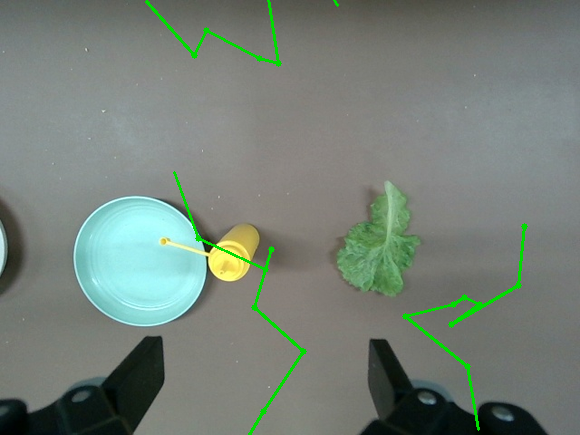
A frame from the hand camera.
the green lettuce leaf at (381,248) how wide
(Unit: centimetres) about 10.2 centimeters
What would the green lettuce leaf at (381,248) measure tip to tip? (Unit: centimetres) about 15.8 centimeters
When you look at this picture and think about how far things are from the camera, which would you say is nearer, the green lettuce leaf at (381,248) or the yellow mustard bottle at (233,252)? the yellow mustard bottle
